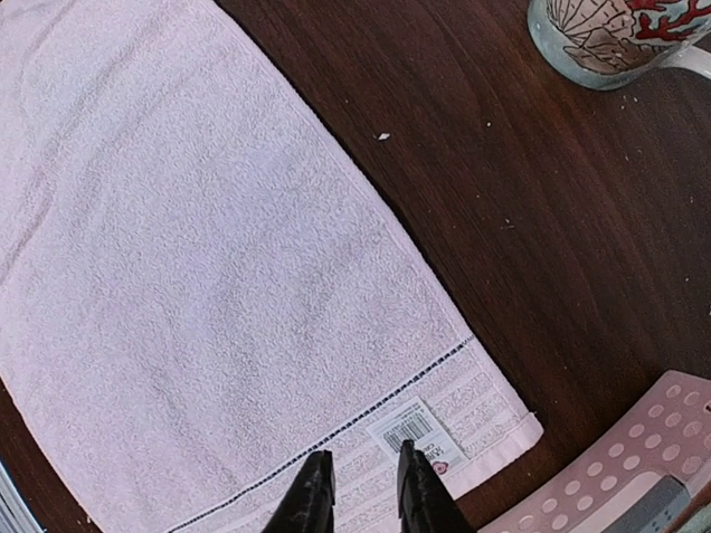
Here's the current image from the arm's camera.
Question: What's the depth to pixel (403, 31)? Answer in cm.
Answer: 17.7cm

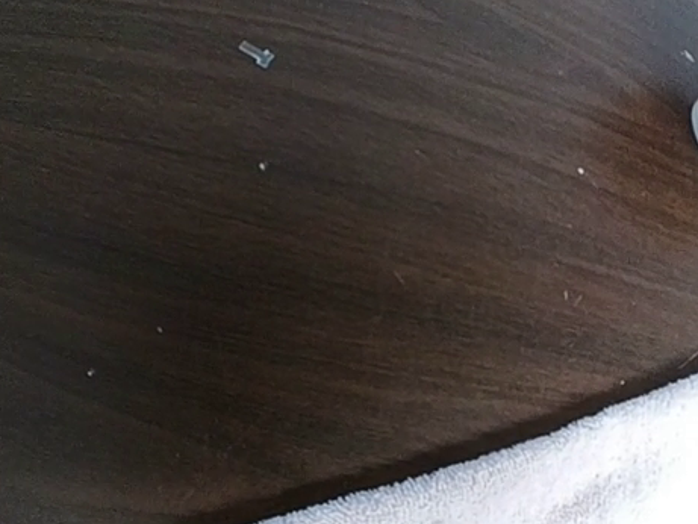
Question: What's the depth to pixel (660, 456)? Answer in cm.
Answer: 17.1cm

